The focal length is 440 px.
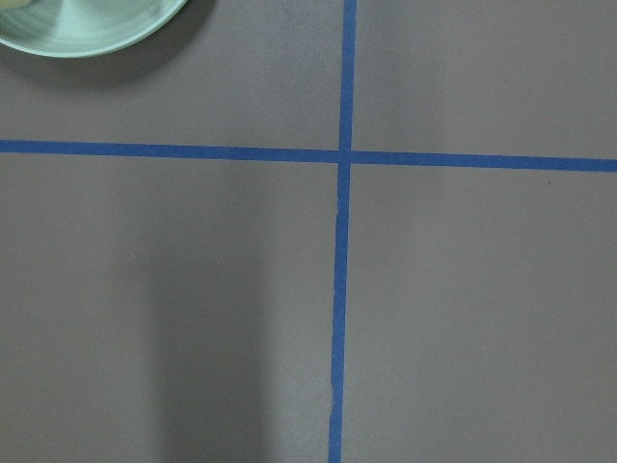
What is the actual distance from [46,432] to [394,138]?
368 mm

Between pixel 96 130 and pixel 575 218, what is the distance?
15.34 inches

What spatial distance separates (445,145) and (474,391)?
19.8 cm

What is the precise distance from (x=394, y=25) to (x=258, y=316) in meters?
0.257

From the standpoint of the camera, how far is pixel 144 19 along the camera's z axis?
0.345 meters

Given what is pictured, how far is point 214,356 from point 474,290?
215 millimetres

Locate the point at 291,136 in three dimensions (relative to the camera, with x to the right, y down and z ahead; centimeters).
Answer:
(-1.4, -7.5, 35.7)

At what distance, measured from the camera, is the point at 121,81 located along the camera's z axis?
357 mm

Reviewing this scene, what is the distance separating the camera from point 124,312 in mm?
358

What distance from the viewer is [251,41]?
1.169 feet

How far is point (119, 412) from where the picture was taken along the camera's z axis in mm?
358

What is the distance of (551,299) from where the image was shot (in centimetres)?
35.5

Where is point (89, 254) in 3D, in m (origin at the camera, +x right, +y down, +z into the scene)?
(-0.177, 0.020, 0.358)

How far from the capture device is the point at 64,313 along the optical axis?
1.175ft

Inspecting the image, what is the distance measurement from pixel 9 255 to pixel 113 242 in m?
0.085

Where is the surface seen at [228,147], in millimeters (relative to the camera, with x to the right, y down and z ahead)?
(-64, -66, 357)

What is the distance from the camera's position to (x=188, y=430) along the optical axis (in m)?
0.357

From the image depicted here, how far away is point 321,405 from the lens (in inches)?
14.04
